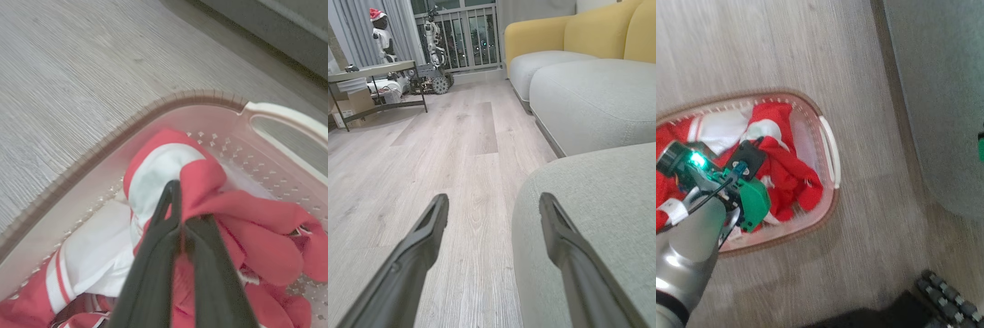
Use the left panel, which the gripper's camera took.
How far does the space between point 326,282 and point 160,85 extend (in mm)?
321

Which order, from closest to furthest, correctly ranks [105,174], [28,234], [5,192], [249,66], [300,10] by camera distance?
[28,234] < [105,174] < [300,10] < [5,192] < [249,66]

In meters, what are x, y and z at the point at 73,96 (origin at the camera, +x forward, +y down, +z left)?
(0.378, -0.100, 0.134)

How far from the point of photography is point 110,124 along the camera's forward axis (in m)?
0.363

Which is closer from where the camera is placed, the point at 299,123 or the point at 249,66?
the point at 299,123

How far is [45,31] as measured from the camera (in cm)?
41.8

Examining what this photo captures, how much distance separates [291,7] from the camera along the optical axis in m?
0.245

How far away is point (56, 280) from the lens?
20.0cm

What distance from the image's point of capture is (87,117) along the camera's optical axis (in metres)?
0.367

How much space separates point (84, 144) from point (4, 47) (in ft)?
0.747

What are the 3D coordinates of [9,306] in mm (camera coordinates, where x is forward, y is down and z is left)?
(190, 105, 113)

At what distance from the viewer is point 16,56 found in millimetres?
406

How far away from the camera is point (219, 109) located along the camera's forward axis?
194 millimetres

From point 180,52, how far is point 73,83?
175 millimetres

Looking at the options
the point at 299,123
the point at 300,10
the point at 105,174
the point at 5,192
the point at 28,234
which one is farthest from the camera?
the point at 5,192

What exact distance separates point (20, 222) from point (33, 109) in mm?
255

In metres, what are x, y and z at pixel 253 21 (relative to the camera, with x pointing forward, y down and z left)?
(0.307, -0.189, -0.117)

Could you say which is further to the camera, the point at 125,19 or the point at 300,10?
the point at 125,19

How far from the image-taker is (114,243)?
0.215 metres

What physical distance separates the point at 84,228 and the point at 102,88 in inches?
9.30

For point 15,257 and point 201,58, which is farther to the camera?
point 201,58

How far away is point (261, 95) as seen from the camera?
1.194 feet

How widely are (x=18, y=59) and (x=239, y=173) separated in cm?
38.6
